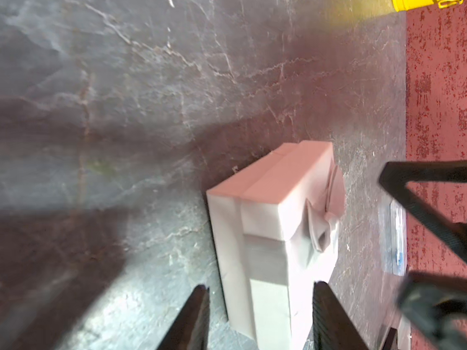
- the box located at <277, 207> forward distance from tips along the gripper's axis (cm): 2
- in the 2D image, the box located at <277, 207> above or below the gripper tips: above
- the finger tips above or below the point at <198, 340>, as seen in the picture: above
